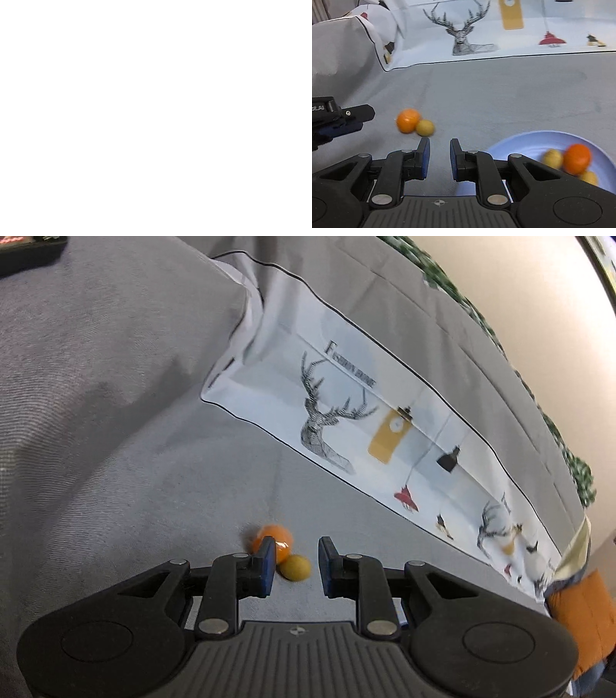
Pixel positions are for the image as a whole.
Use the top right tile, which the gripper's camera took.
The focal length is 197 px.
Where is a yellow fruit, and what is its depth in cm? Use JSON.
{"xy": [425, 127], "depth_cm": 29.7}
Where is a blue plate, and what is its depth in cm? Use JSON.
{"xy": [521, 144], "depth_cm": 23.1}
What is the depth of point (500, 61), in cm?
43.6
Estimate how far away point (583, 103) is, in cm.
27.3
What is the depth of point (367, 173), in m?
0.082
